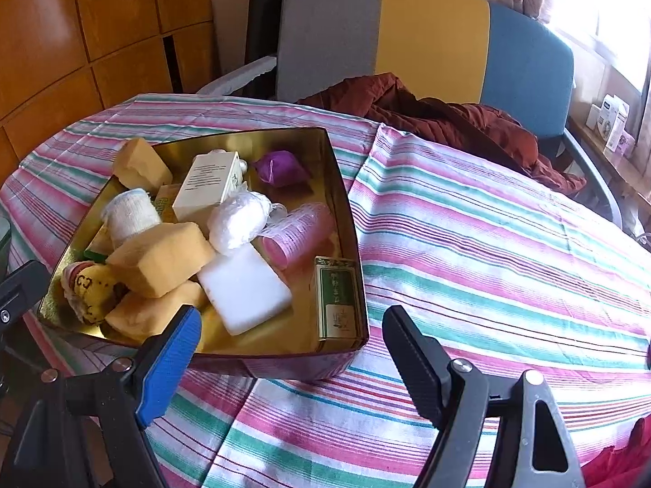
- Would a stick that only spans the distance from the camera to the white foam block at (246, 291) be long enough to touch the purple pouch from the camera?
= no
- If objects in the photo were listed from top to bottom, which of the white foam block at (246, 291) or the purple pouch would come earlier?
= the purple pouch
